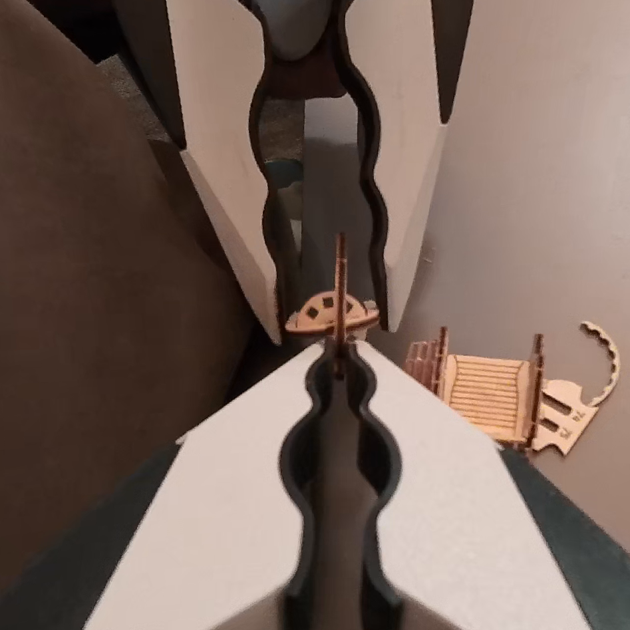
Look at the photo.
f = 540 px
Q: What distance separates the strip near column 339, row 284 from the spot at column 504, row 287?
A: 8.6 centimeters
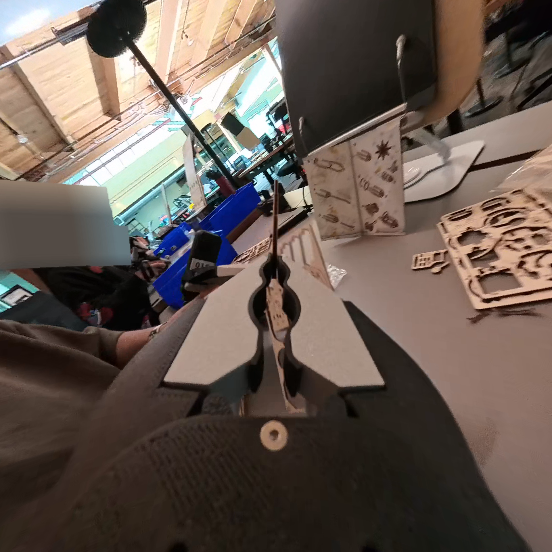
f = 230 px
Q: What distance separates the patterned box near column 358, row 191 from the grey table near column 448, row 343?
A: 29.1 centimeters
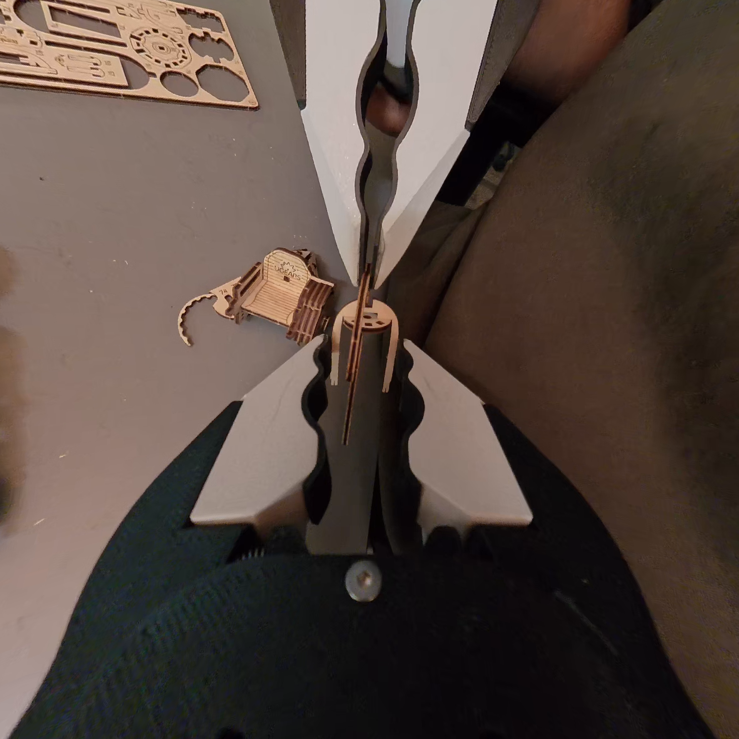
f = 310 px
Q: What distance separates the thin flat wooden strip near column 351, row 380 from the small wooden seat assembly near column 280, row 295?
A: 6.7 centimeters
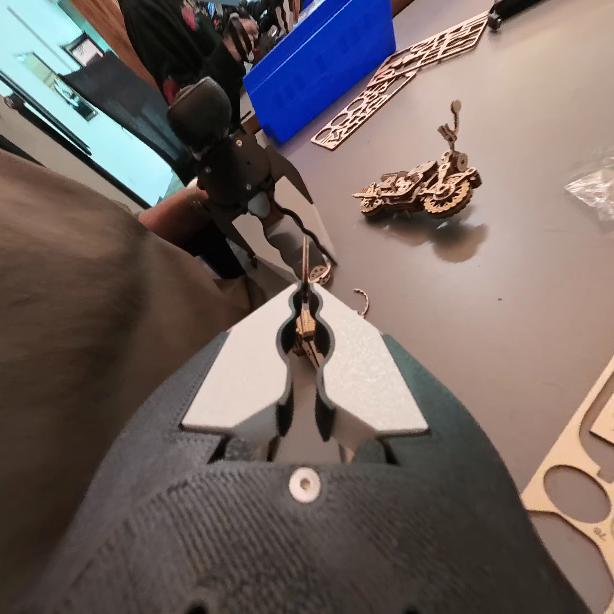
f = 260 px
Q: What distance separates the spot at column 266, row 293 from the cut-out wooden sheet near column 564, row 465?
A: 28.1 centimeters
